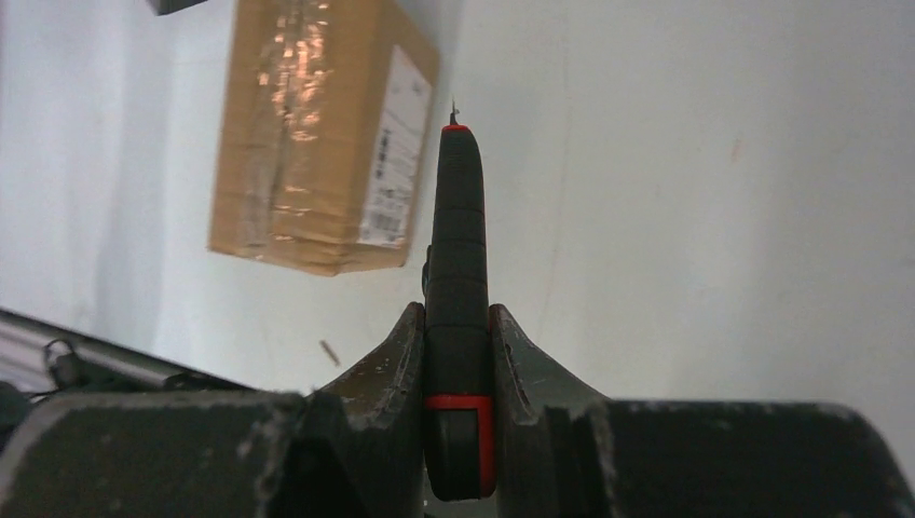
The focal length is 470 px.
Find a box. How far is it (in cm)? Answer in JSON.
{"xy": [335, 59], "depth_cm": 27.3}
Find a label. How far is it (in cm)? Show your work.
Position in the image: (408, 96)
Edges: (379, 245), (413, 64)
Apparent size = √((413 − 379)² + (245 − 64)²) = 184 px
Real size ≈ 13.2 cm
Distance from the camera = focal length × real size / apparent size = 470 × 13.2 / 184 = 33.7 cm
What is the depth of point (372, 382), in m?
0.091
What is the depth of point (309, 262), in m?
0.277
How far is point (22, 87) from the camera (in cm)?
53.2
